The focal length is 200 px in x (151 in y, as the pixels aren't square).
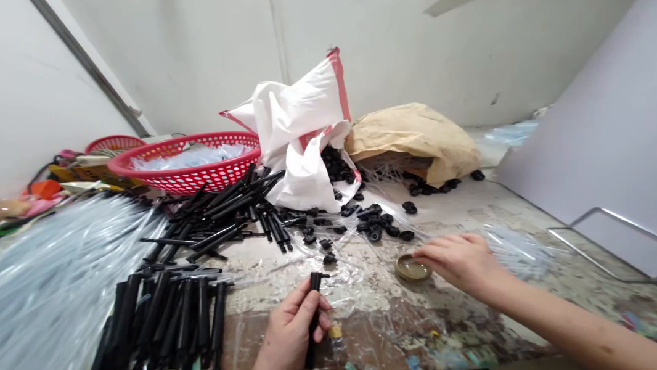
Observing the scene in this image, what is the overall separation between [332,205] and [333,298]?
26.2 cm

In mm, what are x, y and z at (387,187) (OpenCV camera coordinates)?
(213, 16, 726)

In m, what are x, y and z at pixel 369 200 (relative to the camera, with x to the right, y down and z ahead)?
(0.133, 0.068, 0.642)

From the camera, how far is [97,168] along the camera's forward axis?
899mm

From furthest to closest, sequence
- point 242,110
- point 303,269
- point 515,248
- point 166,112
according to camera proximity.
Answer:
point 166,112 → point 242,110 → point 515,248 → point 303,269

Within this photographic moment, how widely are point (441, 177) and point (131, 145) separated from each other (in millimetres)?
1599

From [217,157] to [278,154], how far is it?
1.163 ft

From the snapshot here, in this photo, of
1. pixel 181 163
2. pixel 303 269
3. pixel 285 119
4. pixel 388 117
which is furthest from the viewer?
pixel 388 117

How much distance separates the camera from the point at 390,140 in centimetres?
69.6

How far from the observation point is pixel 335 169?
72.5 centimetres

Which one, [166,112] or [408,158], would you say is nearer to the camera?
[408,158]

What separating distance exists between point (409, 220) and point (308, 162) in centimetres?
34.7

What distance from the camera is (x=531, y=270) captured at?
1.318 ft

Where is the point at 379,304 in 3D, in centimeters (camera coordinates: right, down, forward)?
(8.6, 26.3, 31.0)

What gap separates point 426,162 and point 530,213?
0.384 meters

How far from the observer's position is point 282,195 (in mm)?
542

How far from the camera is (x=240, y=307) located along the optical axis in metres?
0.304

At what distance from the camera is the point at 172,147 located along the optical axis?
3.091 feet

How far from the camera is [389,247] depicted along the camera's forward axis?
440 mm

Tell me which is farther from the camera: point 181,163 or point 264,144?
point 181,163

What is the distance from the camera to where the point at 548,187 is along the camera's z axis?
65.8 centimetres

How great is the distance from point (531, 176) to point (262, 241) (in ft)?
2.997

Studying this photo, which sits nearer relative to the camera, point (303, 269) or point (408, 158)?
point (303, 269)
